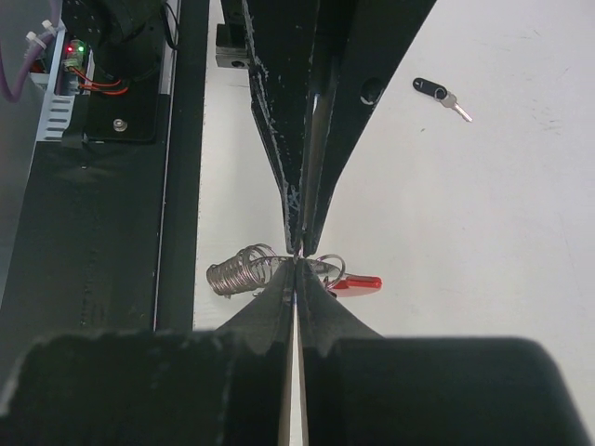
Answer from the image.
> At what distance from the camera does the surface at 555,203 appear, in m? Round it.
0.46
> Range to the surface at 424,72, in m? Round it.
0.49
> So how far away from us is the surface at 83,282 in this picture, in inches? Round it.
13
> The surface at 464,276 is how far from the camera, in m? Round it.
0.41
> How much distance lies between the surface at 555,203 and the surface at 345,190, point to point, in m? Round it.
0.28
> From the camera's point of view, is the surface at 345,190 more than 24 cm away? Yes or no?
Yes.
